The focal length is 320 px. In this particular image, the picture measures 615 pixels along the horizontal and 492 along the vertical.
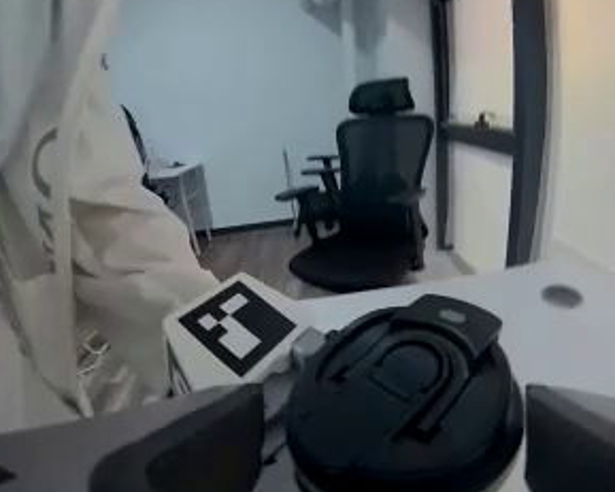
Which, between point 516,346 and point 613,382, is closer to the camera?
point 613,382

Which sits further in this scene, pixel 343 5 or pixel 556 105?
pixel 343 5

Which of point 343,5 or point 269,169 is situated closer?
point 343,5

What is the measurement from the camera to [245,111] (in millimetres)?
2999

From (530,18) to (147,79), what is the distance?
323.5 cm

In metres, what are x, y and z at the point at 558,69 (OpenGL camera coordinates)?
(0.867, 0.646, -0.833)

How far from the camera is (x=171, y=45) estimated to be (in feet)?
9.132

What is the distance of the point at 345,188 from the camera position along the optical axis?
176.1 cm

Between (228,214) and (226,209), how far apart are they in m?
0.049

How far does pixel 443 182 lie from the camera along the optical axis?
2074 mm

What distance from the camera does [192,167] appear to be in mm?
2928

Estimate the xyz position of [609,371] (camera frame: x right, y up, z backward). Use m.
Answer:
(0.346, -0.157, -0.262)

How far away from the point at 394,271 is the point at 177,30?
306.6cm

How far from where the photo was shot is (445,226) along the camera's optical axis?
217.0 centimetres

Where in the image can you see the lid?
(405, 410)

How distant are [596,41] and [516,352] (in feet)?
3.373

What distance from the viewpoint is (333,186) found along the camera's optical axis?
185.8 centimetres

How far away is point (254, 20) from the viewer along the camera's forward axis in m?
2.676
